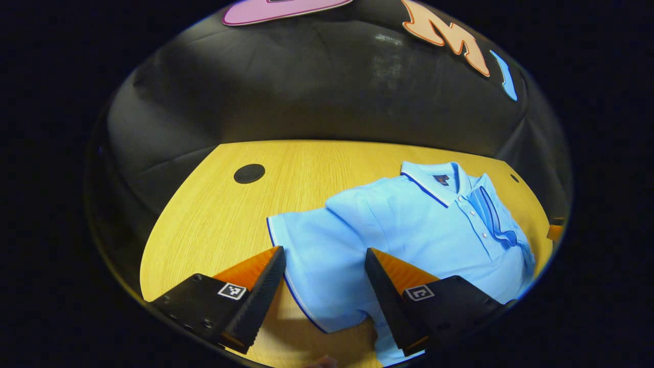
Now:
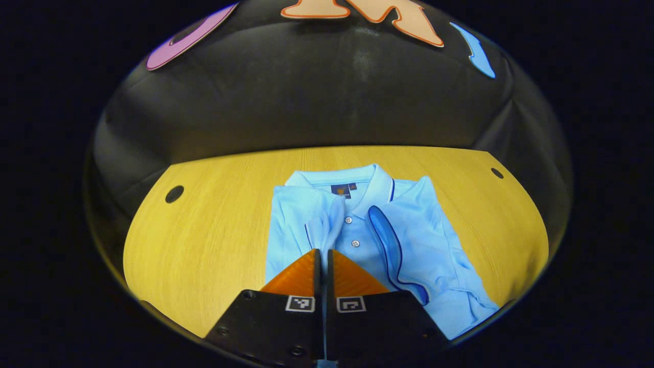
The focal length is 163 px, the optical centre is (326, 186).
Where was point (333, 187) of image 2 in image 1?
[434, 176]
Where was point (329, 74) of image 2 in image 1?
[428, 88]
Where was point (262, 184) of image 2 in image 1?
[382, 169]
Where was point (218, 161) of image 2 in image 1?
[305, 143]
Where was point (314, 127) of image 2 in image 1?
[407, 126]
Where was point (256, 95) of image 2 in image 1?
[372, 86]
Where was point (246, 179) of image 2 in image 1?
[361, 164]
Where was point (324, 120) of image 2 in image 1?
[415, 123]
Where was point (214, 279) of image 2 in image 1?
hidden
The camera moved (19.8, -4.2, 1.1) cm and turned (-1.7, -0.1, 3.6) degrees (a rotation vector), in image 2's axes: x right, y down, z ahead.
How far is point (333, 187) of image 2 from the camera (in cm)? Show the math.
Same point in image 1: (434, 176)
Lens distortion: too large to triangulate
Estimated depth ≈ 25.2 cm
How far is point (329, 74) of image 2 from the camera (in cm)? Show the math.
Same point in image 1: (428, 88)
Lens distortion: too large to triangulate
Estimated depth ≈ 21.7 cm
